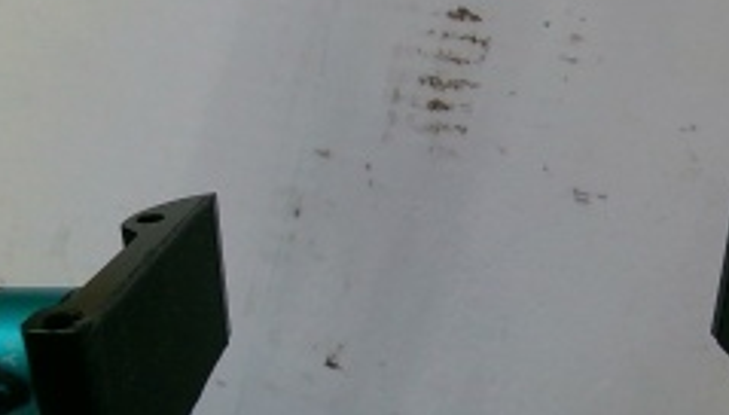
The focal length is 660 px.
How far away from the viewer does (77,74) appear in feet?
1.154

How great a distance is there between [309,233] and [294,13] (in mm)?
108

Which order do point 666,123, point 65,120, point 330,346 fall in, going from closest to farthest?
point 666,123 → point 330,346 → point 65,120

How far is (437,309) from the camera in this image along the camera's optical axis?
1.040ft

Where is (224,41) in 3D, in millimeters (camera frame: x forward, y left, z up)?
(338, 69, 83)

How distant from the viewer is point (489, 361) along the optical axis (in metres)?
0.312

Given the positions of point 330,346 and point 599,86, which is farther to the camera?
point 330,346

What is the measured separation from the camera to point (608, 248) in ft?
0.994

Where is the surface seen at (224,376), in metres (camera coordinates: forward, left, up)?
(0.335, 0.069, -0.085)

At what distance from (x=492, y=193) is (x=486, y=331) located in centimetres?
6.6

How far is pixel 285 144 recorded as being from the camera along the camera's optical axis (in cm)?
33.1

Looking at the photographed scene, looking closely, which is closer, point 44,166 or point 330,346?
point 330,346

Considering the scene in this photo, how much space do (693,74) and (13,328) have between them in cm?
30.0

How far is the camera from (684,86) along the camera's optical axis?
0.976ft

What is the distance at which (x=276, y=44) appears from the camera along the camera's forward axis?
33.3 centimetres

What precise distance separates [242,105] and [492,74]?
124 mm

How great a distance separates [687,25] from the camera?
298 millimetres

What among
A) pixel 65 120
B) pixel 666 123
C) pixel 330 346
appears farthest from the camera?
pixel 65 120

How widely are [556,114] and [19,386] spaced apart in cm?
27.1

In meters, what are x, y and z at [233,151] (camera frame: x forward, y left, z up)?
(0.336, 0.064, 0.028)

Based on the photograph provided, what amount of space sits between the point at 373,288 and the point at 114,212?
0.455 feet

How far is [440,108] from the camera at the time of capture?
318 millimetres

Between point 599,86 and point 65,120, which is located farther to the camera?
point 65,120
